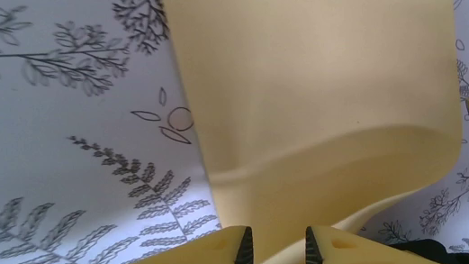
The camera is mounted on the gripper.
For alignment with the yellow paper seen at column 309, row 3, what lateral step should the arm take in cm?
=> right by 0.9 centimeters
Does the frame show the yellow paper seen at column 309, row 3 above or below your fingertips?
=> above
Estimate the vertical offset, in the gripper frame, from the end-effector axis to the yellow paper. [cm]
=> up by 5.5 centimeters
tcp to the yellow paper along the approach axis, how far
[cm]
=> 4.5 centimeters
